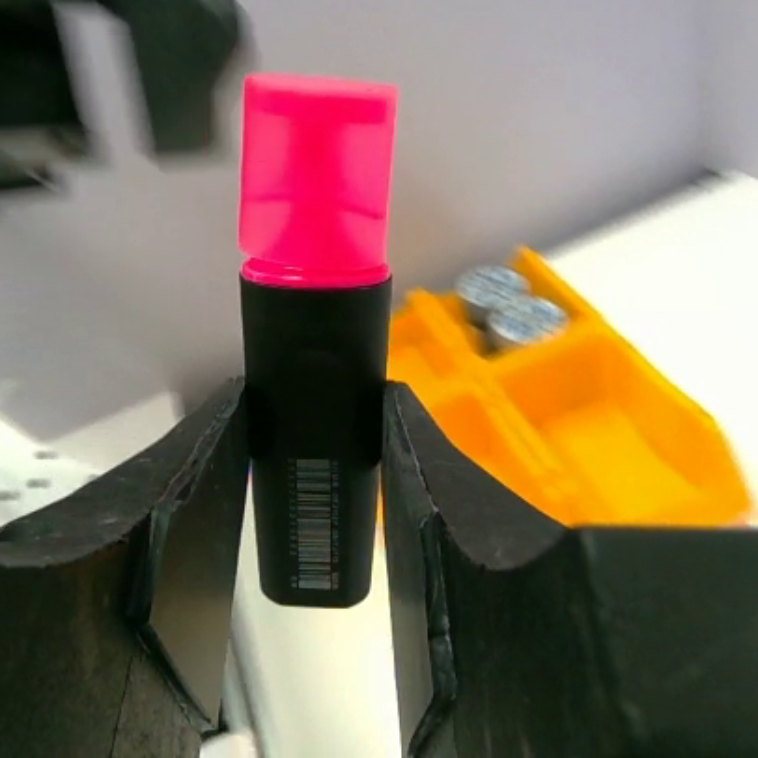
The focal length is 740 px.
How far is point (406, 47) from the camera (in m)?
0.72
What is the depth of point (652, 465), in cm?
57.9
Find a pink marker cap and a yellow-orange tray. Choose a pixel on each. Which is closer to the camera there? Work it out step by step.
Pink marker cap: at (316, 170), depth ~ 12.3 cm
Yellow-orange tray: at (570, 417), depth ~ 64.3 cm
Depths: 12.3 < 64.3
Closer: pink marker cap
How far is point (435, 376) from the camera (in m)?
0.73
